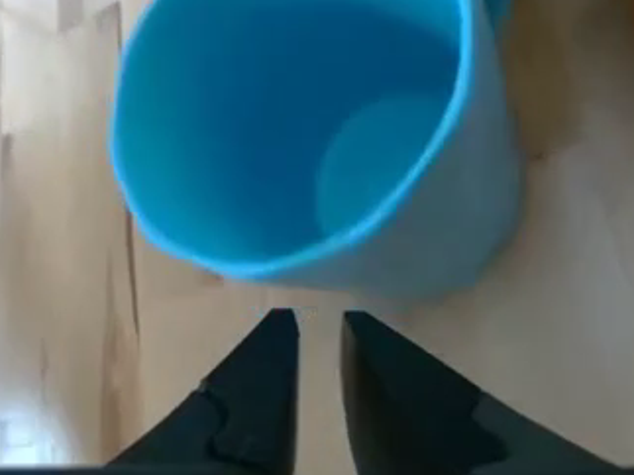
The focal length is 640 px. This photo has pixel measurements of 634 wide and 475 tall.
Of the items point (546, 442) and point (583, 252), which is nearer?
point (546, 442)

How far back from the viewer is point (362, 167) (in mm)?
213

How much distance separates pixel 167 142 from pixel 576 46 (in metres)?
0.130

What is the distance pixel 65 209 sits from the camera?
0.291 m

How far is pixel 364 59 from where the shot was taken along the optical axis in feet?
0.639

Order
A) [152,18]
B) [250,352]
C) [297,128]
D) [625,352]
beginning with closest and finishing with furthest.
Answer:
[250,352], [152,18], [625,352], [297,128]

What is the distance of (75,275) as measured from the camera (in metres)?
0.279

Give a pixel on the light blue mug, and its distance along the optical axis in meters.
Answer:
(305,124), 0.207 meters

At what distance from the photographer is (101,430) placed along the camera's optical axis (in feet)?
0.838

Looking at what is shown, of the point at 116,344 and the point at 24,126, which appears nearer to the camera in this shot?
the point at 116,344

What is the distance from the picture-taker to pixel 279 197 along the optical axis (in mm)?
203

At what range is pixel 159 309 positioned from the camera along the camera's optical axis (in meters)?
0.255

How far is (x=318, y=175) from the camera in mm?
217

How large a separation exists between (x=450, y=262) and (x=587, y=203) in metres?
0.054

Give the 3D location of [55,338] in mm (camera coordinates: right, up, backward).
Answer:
(-117, -45, -277)

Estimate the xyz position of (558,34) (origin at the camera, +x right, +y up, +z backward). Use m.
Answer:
(0.076, 0.064, -0.207)

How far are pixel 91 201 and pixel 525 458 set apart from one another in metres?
0.258

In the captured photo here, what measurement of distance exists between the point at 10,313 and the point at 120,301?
70 millimetres
